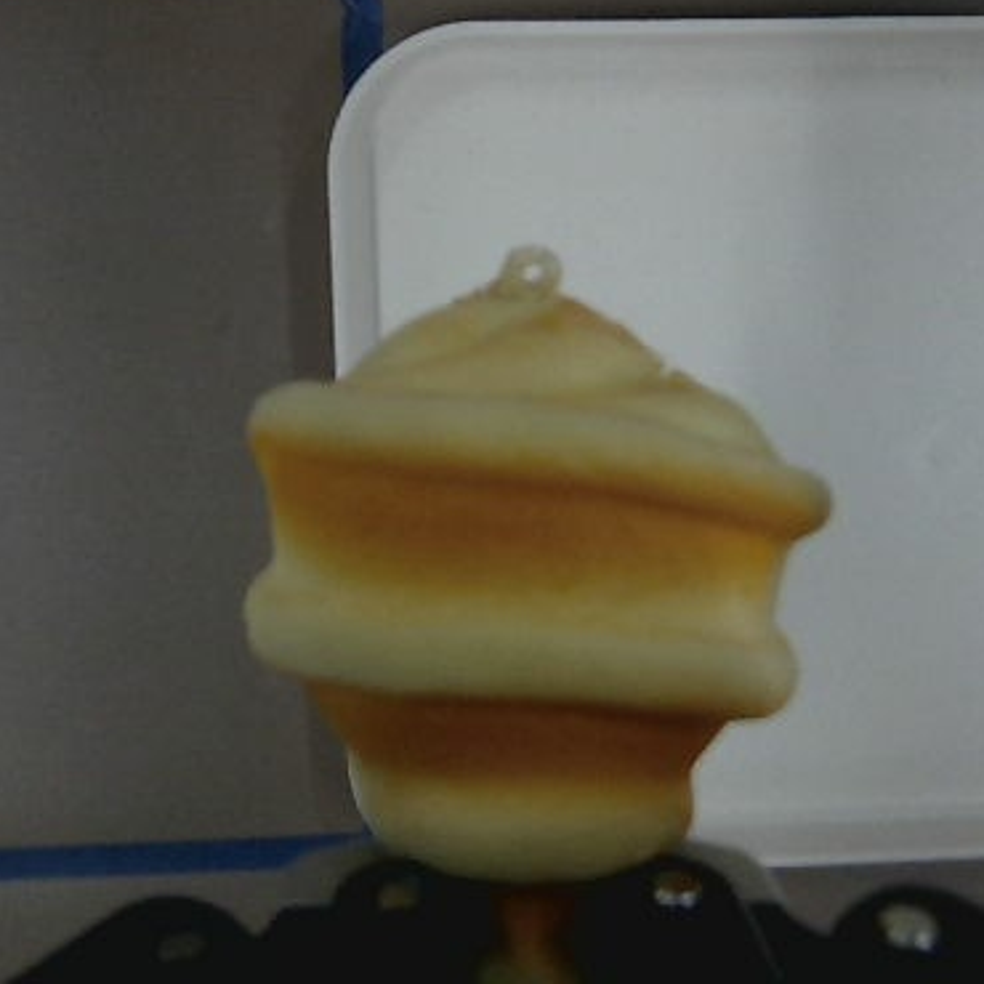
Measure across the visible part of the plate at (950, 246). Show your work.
Actual size ≈ 22.2 cm
Edges: (791, 23), (797, 863)
Apparent size = √((797 − 791)² + (863 − 23)²) = 840 px
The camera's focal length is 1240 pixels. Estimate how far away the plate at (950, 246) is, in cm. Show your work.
Distance = focal length × actual size ÷ apparent size = 1240 × 22.2 ÷ 840 = 32.8 cm
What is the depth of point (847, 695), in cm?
33.3
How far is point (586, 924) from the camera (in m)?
0.12
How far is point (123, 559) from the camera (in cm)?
31.9
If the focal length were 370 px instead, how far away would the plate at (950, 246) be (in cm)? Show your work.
Distance = focal length × actual size ÷ apparent size = 370 × 22.2 ÷ 840 = 9.8 cm
